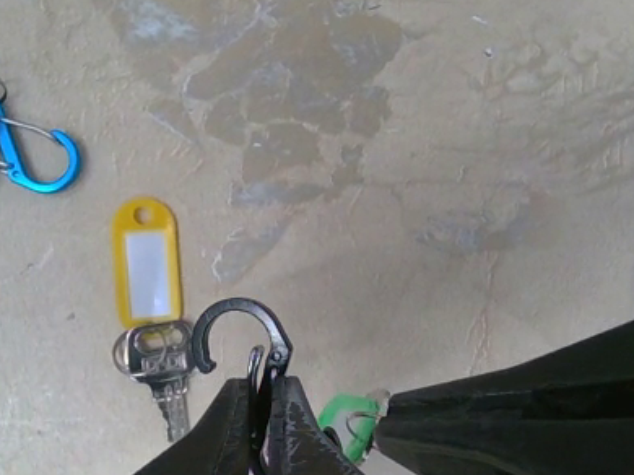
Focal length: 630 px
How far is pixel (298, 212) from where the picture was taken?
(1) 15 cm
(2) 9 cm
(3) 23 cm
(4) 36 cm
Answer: (3) 23 cm
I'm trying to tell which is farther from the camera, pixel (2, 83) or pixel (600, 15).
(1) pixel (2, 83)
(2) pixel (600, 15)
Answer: (2) pixel (600, 15)
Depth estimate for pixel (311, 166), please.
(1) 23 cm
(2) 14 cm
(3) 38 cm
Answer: (1) 23 cm
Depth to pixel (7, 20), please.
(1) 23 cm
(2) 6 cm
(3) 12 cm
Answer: (1) 23 cm
